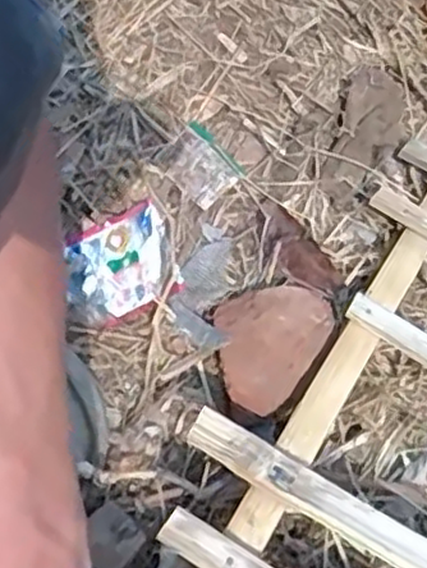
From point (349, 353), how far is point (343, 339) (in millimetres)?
11

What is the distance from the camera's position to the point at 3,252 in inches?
14.32

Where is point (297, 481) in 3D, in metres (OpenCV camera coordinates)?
(0.047, 0.107, 0.417)

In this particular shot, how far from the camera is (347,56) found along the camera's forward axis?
59.7 centimetres

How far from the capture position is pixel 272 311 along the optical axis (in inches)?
19.87

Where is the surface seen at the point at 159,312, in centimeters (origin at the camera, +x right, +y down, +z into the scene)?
(-3.6, 1.9, 52.5)

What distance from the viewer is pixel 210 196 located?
56.7 centimetres

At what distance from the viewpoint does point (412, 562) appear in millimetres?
391

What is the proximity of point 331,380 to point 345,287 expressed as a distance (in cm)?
8.5

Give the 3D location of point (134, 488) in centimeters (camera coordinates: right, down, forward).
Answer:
(-4.8, 12.7, 49.5)

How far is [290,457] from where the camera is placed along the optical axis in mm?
427

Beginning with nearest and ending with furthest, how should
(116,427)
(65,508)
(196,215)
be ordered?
(65,508), (116,427), (196,215)

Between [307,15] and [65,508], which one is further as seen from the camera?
[307,15]

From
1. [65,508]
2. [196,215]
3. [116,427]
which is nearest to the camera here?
[65,508]

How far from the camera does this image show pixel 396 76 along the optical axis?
59.0 centimetres

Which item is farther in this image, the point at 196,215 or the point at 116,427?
the point at 196,215

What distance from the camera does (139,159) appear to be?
0.58 metres

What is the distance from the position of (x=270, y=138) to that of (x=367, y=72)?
0.10m

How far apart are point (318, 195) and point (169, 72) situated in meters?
0.16

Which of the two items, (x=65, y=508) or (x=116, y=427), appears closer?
(x=65, y=508)

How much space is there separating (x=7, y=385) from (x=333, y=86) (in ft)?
1.20

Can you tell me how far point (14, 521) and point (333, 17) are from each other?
470 millimetres

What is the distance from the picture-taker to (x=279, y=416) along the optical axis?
506 mm
